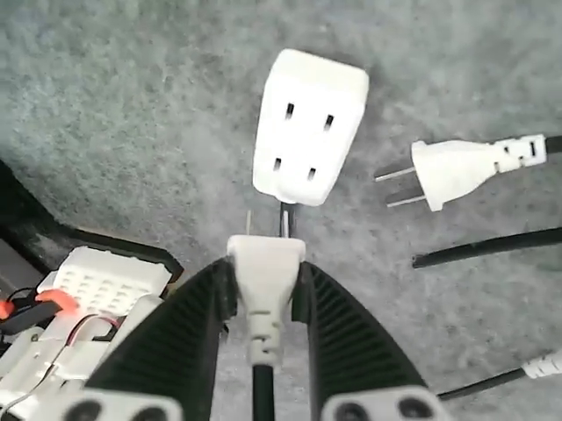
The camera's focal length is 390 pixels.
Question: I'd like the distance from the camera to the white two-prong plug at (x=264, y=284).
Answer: 5.2 inches

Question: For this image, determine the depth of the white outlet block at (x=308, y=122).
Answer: 5.1 inches

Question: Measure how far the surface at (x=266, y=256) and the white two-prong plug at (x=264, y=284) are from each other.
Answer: 0.4 inches

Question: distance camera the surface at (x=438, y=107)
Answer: 5.4 inches

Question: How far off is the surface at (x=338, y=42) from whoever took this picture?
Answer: 5.2 inches

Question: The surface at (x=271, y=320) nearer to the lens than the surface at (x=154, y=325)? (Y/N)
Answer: N

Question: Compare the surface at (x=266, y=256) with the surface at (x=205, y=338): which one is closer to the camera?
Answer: the surface at (x=205, y=338)

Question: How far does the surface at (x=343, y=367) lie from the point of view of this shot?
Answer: 3.5 inches

